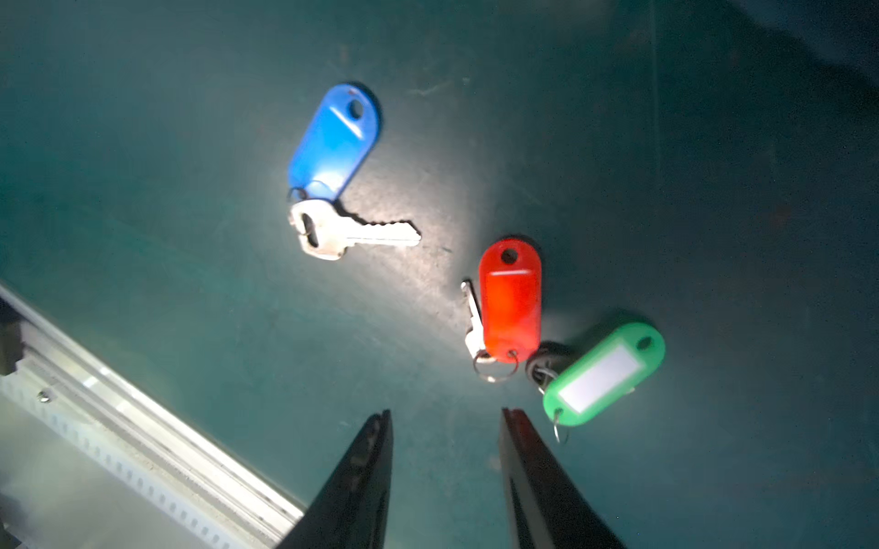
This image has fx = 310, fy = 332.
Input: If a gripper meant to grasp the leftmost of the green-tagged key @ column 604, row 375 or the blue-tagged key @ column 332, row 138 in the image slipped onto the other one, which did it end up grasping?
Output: The green-tagged key.
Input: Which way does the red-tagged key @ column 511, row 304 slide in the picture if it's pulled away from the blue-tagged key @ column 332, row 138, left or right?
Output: Right.
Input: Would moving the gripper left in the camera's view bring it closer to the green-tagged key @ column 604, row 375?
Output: No.
